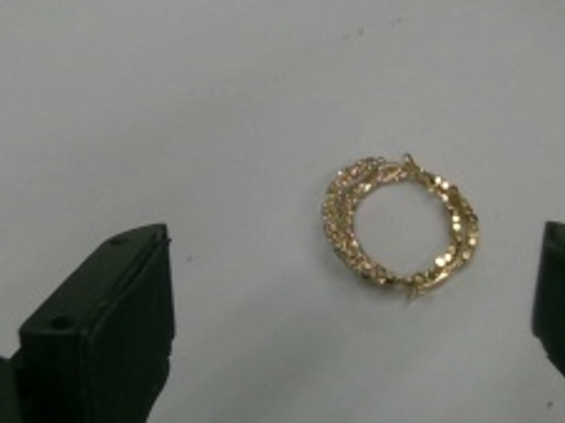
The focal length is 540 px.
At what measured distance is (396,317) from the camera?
0.520ft

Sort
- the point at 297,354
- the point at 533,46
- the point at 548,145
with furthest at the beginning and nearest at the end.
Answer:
the point at 533,46 → the point at 548,145 → the point at 297,354

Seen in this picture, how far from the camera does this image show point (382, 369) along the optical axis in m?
0.151

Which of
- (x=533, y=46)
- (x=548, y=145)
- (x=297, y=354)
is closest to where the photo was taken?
(x=297, y=354)

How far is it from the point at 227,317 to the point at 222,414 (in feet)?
0.090

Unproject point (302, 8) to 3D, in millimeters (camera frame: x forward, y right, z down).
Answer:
(226, 8, -84)

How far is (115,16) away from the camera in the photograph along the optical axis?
0.224 m

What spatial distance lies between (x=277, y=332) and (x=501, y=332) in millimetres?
66

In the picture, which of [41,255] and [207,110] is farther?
[207,110]

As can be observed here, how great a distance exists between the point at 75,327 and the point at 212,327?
93 mm

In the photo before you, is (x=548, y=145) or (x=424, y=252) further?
(x=548, y=145)

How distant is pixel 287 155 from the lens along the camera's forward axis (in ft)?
0.617

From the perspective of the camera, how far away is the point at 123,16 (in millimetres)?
224

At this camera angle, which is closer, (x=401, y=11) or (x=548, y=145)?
(x=548, y=145)

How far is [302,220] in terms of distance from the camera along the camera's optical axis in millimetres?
175

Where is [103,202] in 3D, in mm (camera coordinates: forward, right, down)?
(179, -59, -3)

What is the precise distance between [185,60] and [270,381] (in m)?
0.127

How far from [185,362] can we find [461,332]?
0.263 ft

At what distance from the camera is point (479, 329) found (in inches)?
6.15

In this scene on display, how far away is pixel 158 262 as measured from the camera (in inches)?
3.59

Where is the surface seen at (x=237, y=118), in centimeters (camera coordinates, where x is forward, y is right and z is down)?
(19.7, -1.6, -3.4)

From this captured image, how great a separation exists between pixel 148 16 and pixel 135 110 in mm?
50

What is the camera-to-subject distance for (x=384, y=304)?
0.160 m
